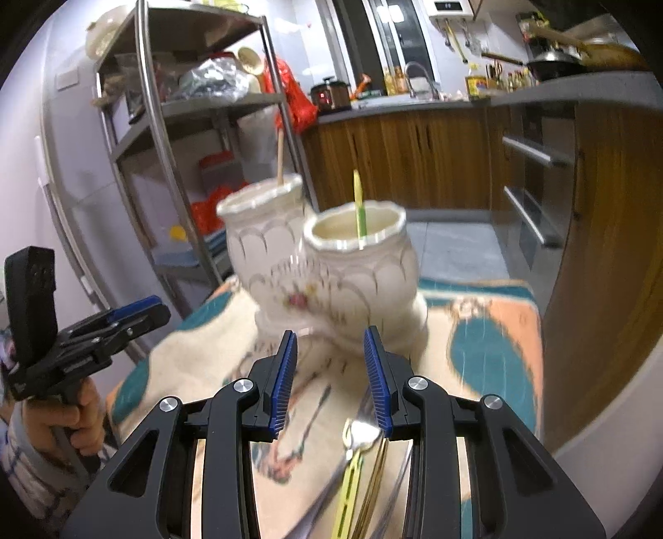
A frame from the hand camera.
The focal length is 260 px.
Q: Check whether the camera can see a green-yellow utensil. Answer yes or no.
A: Yes.
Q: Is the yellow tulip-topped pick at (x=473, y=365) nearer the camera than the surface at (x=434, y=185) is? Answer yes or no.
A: I don't see a yellow tulip-topped pick.
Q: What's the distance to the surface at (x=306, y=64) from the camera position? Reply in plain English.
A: It's 153.4 centimeters away.
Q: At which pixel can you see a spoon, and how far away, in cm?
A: (x=361, y=435), 16.0 centimeters
